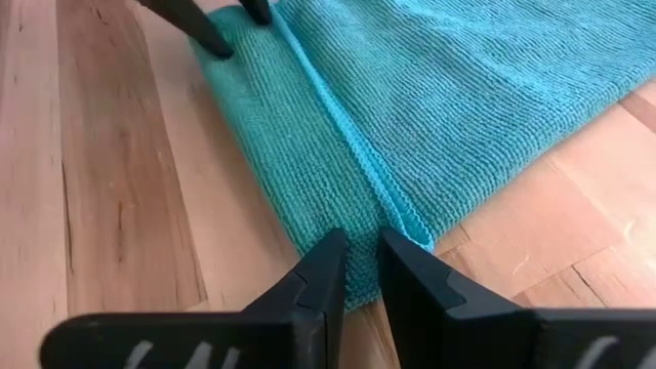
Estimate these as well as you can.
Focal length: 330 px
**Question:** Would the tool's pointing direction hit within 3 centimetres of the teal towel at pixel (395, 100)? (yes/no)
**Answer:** no

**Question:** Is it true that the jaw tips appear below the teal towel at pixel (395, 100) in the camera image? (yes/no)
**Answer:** yes

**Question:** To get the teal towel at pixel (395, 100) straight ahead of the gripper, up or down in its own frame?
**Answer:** up

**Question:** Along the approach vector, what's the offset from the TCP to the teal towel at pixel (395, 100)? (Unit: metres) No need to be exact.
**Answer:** 0.04 metres

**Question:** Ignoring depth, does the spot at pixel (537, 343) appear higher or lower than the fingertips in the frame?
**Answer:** lower

